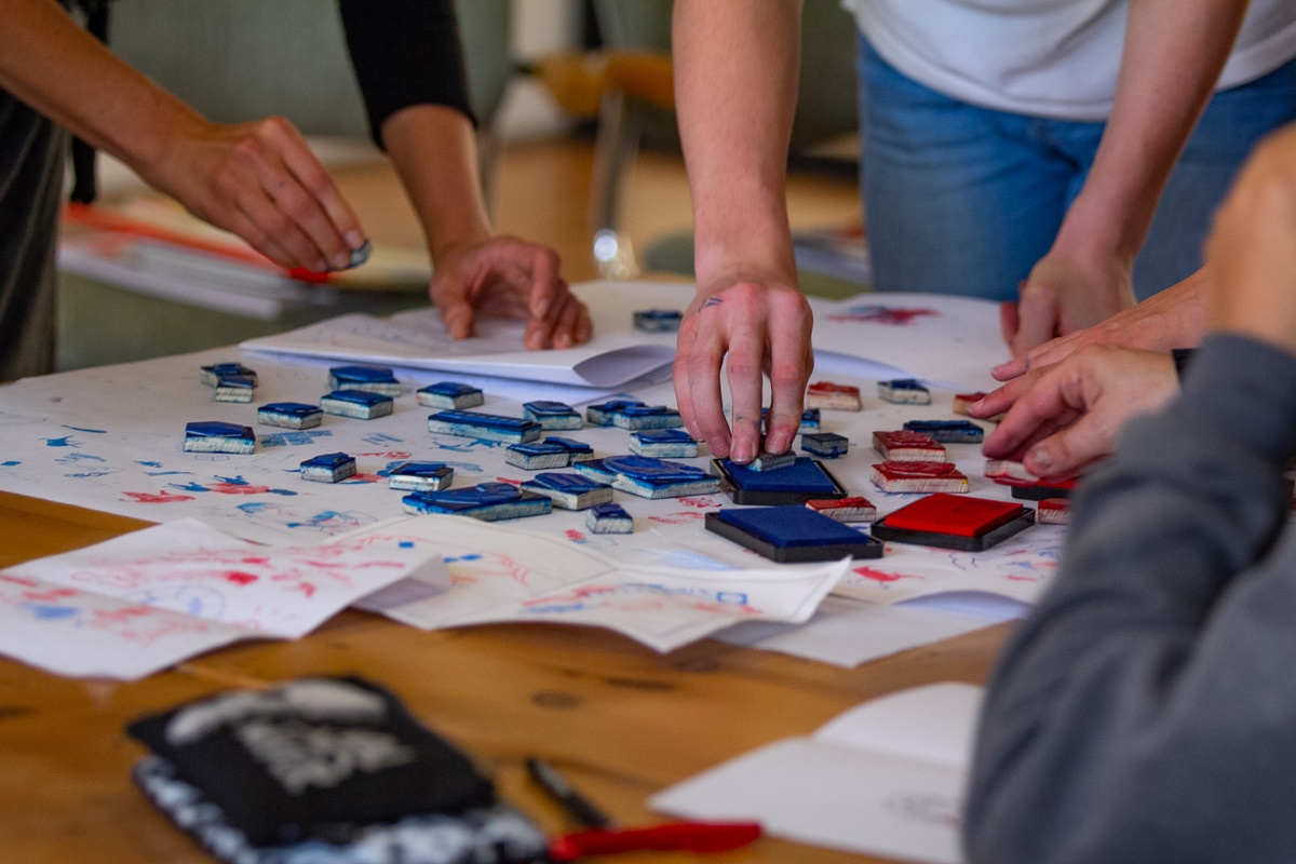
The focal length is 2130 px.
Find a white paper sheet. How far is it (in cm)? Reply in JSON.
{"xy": [583, 585], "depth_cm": 110.0}
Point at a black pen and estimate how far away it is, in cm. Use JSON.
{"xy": [565, 794], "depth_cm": 88.6}
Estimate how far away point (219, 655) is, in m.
1.007
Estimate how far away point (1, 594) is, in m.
1.054
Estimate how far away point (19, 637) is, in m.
1.010
